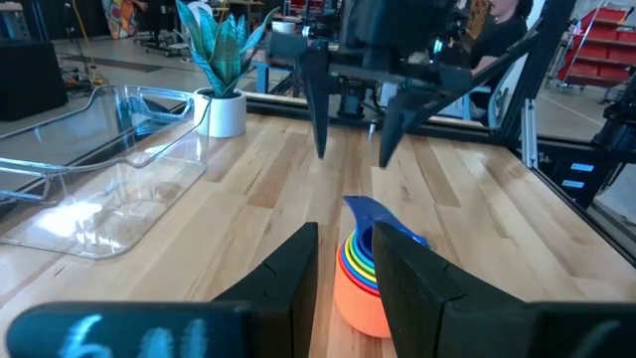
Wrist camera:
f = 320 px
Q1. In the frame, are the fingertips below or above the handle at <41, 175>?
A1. Below

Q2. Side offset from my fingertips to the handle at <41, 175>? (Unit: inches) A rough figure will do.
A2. Left 9 in

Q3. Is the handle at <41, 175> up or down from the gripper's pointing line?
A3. Down

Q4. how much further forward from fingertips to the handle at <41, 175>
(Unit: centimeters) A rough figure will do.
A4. 15 cm

